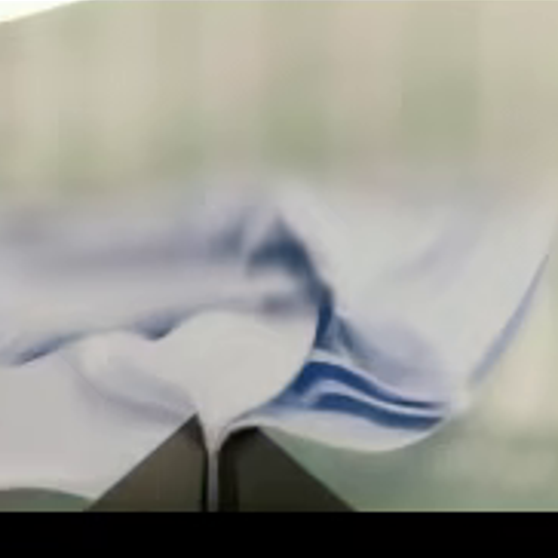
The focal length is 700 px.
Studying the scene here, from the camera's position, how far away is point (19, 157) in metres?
0.464

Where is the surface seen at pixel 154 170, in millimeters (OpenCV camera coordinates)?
(-75, -66, 421)

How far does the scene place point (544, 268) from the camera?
335 millimetres

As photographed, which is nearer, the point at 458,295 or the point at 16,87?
the point at 458,295

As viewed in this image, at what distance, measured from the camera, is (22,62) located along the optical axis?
46.5 centimetres

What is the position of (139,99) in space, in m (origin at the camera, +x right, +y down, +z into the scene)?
(-0.085, -0.110, 0.426)

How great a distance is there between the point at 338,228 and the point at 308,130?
0.184 feet

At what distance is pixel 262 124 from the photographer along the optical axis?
393 mm

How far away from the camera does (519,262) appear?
34.0 cm

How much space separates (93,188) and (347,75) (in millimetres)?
171

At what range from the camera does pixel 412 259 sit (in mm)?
359

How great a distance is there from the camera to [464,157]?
34.9 centimetres

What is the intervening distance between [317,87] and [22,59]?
21.6cm

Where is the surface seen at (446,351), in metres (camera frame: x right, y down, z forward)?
(0.080, 0.035, 0.350)

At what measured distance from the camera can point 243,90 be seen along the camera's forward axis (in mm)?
398

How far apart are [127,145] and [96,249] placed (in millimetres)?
67

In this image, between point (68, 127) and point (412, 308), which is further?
point (68, 127)

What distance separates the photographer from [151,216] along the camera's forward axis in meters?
0.417

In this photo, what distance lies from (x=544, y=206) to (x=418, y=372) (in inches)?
3.76

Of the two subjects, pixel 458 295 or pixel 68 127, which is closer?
pixel 458 295

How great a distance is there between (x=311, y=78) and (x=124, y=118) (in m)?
0.123
